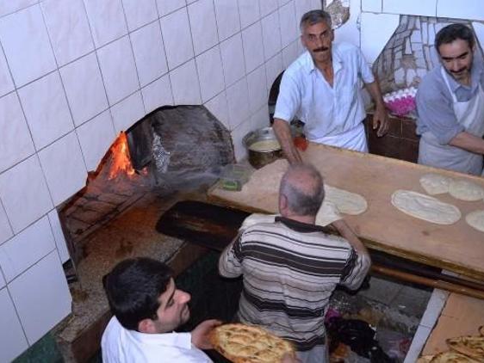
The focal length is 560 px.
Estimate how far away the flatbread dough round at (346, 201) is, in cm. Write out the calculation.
Edges: (325, 195), (367, 208)
Real span ≈ 30.5 cm
Span in the image = √((367 - 325)² + (208 - 195)²) = 44 px
Distance = focal length · real span / span in the image = 560 · 30.5 / 44 = 388.2 cm
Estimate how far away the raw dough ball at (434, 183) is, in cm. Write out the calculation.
Edges: (419, 181), (450, 181)
Real span ≈ 22.1 cm
Span in the image = 450 - 419 = 31 px
Distance = focal length · real span / span in the image = 560 · 22.1 / 31 = 399.2 cm
